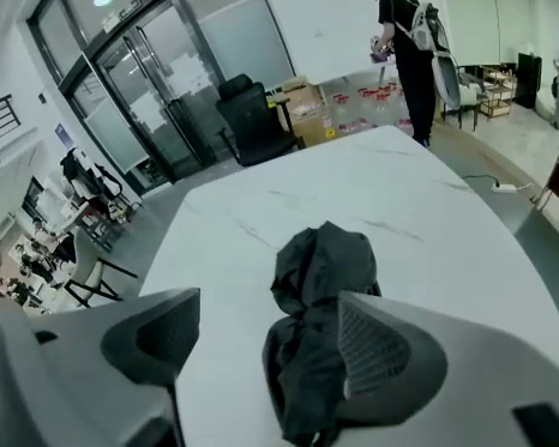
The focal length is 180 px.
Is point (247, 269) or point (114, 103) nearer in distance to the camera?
point (247, 269)

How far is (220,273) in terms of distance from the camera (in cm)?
33.5

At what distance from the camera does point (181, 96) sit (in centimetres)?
200.1

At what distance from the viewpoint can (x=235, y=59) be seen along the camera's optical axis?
1761mm

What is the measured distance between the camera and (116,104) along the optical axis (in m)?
1.83

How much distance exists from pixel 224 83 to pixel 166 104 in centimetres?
126.5

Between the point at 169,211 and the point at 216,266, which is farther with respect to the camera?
the point at 169,211

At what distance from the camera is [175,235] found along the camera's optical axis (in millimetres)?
473

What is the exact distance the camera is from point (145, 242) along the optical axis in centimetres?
210.0

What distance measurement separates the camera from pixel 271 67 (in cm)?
187.6

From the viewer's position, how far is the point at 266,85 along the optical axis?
2046 mm

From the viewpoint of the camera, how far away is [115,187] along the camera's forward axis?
7.900ft

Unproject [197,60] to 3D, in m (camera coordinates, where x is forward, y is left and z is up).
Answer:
(1.682, 1.055, 2.096)

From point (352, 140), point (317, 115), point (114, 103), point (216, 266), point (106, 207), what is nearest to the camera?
point (216, 266)

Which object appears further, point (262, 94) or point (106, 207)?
point (106, 207)

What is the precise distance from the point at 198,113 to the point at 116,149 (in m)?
1.78

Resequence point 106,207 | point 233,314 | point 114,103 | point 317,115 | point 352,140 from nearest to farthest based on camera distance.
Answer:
point 233,314, point 352,140, point 317,115, point 114,103, point 106,207

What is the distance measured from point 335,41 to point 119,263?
3967mm

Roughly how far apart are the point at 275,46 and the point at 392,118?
5.539ft

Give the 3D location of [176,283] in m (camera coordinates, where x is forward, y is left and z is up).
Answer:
(0.361, 0.223, -0.136)

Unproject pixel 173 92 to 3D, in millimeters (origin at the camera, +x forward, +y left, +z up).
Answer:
(1944, 1496, 1823)

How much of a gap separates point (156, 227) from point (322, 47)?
10.228 ft

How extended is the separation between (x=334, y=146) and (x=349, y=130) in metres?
1.64
